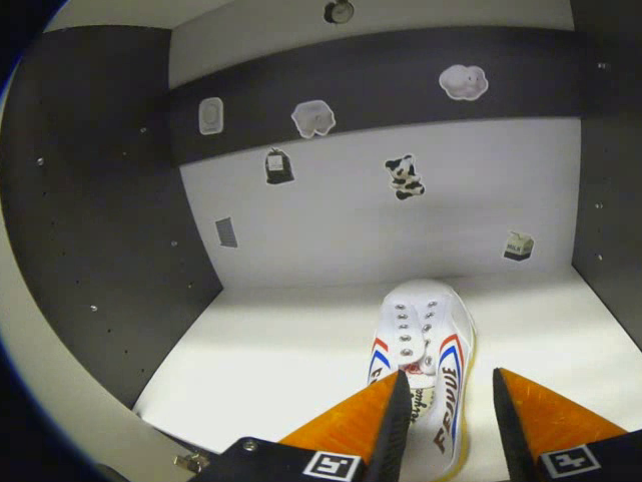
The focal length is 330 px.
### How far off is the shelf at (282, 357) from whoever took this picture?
0.309 m

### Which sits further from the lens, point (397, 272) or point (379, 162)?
Point (397, 272)

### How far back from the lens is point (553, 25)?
0.188 m

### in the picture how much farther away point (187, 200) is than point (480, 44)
0.186 m

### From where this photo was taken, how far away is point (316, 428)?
0.105 m

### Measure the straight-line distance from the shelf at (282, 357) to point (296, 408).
0.075 m

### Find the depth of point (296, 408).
0.240 m

